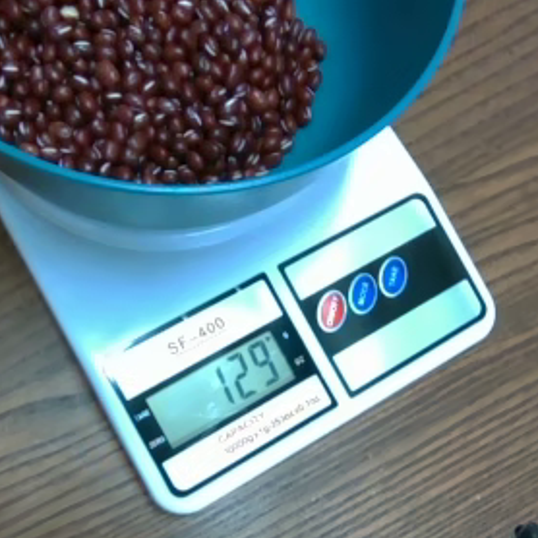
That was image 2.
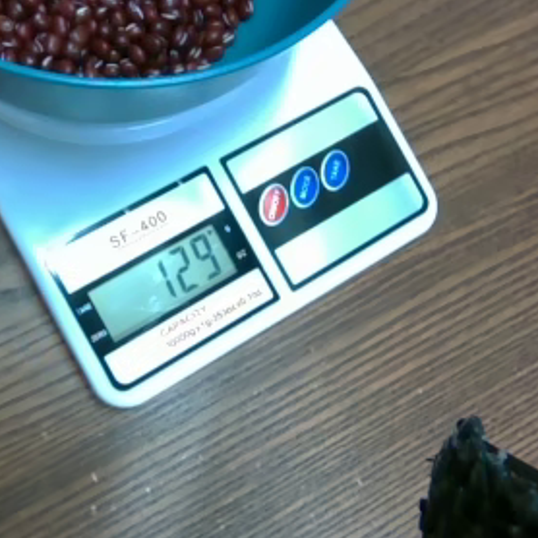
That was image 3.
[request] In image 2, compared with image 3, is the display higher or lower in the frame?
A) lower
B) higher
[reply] A
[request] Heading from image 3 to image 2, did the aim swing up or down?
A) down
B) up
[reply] B
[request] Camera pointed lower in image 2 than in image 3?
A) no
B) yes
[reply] A
